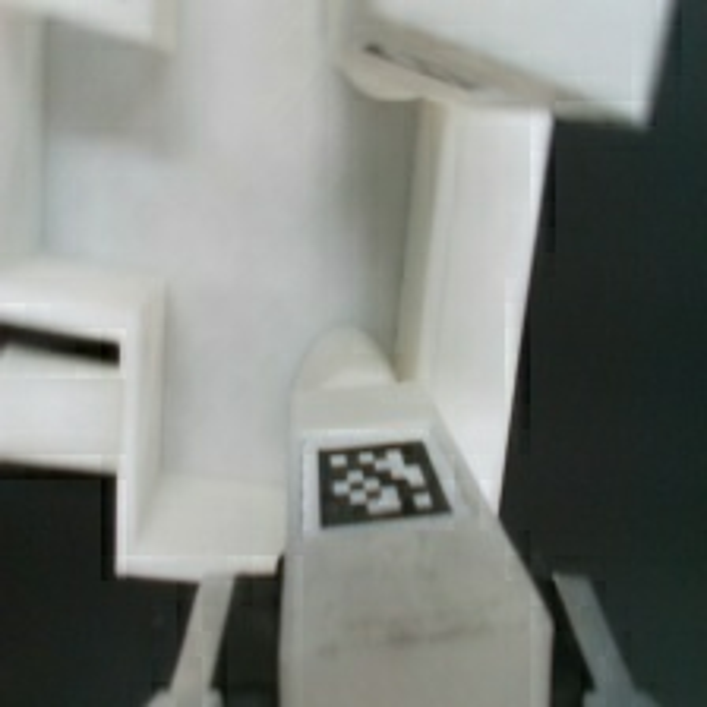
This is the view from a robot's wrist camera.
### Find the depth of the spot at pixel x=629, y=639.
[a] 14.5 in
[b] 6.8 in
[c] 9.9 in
b

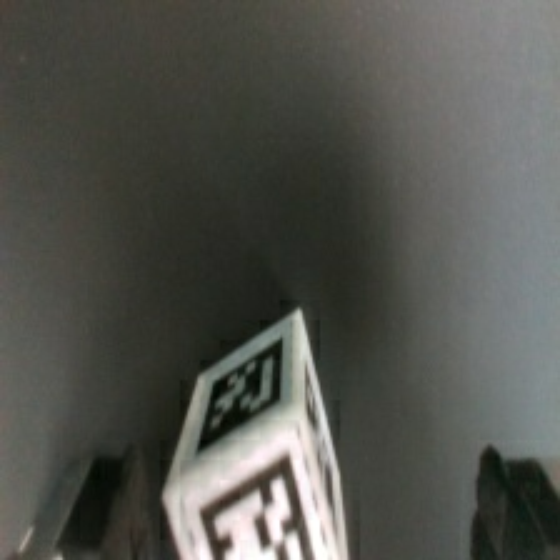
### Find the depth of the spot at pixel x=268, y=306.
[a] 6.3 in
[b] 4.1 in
b

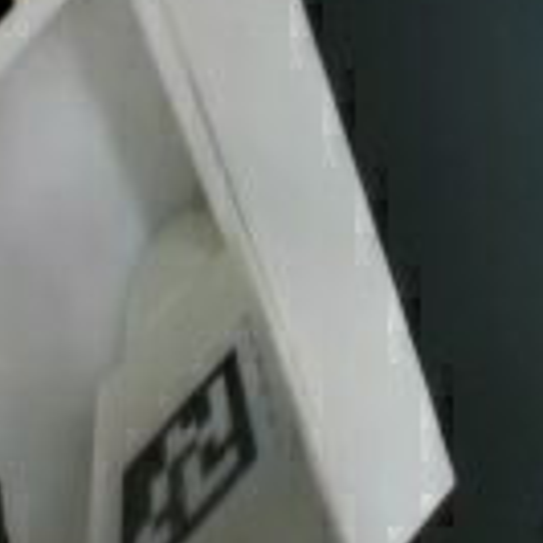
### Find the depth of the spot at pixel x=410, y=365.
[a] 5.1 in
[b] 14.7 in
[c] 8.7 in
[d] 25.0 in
a

